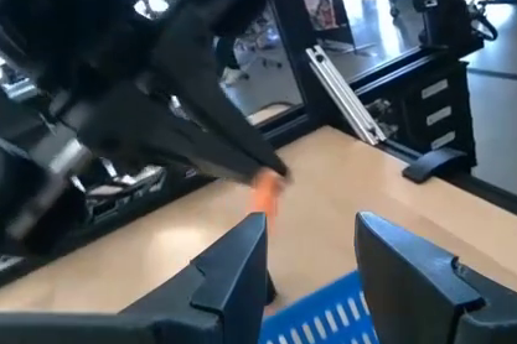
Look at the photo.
In the end effector's own frame, reaching the blue basket @ <318, 342> takes a move of 0.011 m to the right, 0.110 m down and 0.077 m forward.
